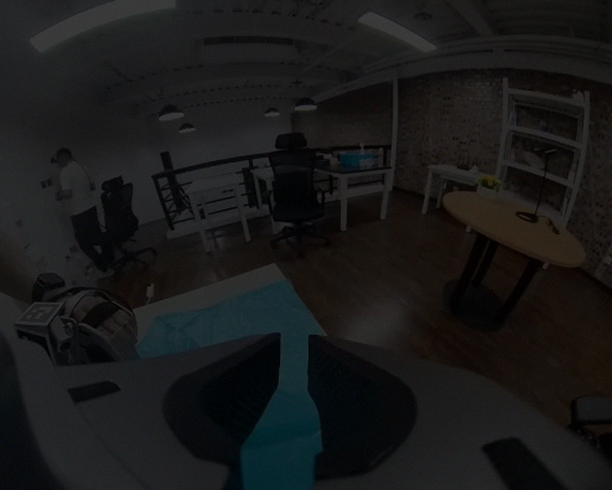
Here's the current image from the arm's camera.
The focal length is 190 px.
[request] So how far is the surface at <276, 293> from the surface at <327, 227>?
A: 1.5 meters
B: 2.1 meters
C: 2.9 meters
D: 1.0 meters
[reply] B
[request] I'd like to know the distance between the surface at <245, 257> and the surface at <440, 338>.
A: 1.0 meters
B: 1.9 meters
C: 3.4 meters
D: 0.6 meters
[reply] B
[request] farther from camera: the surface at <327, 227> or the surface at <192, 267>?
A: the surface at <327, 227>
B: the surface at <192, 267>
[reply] A
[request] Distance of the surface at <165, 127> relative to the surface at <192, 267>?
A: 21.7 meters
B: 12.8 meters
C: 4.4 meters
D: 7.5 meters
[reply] C
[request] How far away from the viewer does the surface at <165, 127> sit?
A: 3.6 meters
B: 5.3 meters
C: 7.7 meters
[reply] A
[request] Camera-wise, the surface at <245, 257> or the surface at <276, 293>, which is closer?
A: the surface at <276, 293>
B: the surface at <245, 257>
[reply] A
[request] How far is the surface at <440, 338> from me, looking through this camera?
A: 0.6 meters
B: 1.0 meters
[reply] B
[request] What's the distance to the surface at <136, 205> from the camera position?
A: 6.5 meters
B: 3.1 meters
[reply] B
